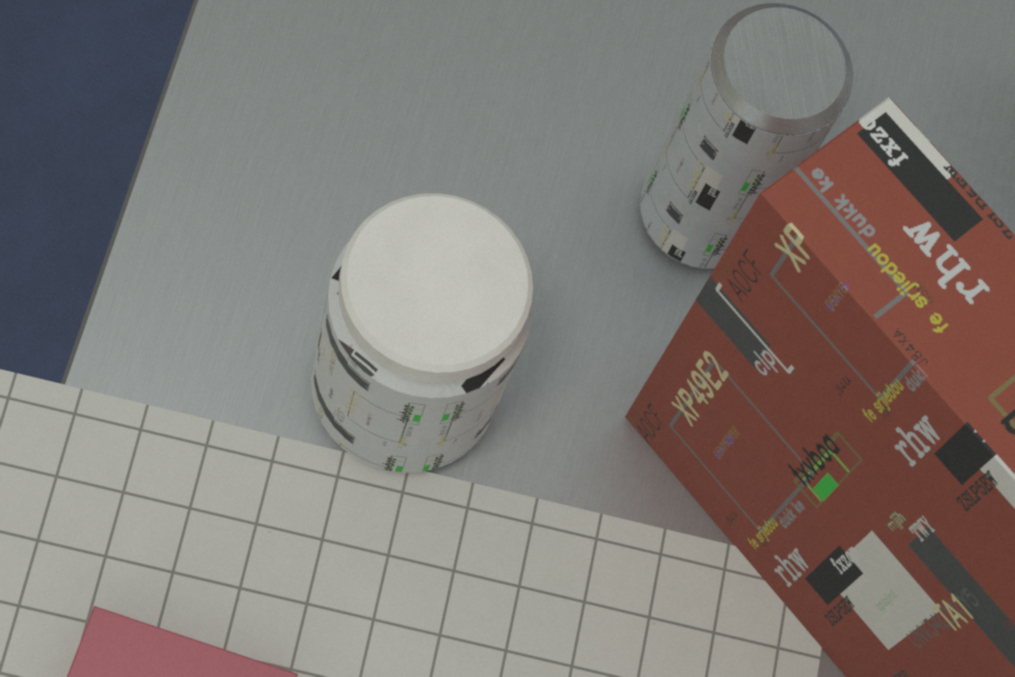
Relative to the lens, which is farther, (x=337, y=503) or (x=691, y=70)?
(x=691, y=70)

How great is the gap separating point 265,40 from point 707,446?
254 mm

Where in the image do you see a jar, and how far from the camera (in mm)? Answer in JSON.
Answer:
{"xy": [420, 331], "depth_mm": 794}

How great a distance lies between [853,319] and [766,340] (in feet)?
0.202

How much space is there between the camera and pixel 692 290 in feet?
3.090

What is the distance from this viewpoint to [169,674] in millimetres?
825

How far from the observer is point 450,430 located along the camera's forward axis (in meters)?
0.847

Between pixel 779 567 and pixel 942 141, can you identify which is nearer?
pixel 779 567

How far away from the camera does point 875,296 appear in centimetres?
71.0

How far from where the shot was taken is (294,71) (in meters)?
0.950

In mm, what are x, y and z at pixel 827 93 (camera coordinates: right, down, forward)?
(115, -88, 829)

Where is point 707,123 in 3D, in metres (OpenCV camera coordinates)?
(0.073, -0.079, 0.847)

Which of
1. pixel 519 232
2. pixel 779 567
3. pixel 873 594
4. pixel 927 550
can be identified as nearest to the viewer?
pixel 927 550

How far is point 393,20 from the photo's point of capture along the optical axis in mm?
965

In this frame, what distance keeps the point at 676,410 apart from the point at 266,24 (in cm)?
24.2

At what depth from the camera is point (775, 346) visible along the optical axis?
2.532ft

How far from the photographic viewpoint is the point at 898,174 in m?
0.726

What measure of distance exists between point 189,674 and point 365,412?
113 millimetres
